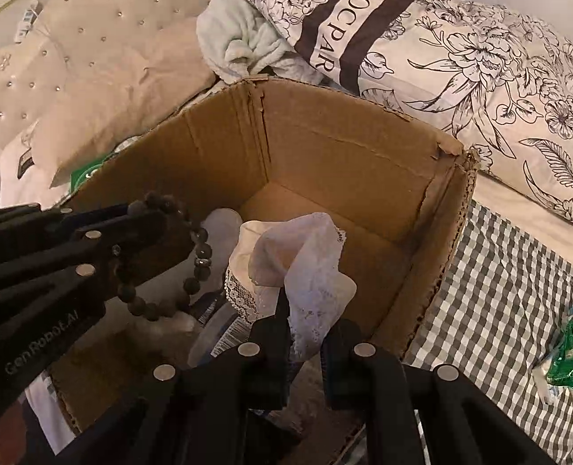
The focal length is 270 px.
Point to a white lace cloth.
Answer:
(300, 265)

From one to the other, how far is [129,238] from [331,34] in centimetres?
41.3

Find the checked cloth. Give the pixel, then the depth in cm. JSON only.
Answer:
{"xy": [504, 283], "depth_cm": 23.9}

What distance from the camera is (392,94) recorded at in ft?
1.131

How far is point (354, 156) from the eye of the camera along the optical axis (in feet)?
0.760

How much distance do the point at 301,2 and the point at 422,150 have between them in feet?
1.331

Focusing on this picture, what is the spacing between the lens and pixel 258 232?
5.09 inches

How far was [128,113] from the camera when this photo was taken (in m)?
0.392

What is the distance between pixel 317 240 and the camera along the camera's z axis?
0.107 meters

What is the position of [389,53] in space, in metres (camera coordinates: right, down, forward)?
(0.146, -0.260, 0.315)

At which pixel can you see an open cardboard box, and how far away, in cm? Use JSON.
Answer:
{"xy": [348, 150], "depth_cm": 23.2}

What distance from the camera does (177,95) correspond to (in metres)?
0.475

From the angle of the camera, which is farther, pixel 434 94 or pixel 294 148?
pixel 434 94

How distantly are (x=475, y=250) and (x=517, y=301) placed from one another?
0.275 ft

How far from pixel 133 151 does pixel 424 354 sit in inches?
12.20

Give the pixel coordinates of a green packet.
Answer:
(571, 345)

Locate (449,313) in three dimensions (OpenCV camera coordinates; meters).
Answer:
(0.164, 0.084, 0.234)

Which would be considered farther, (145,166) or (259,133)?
(259,133)

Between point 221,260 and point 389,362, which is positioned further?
point 221,260

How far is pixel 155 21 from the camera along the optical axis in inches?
32.80

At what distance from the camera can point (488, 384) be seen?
183 mm
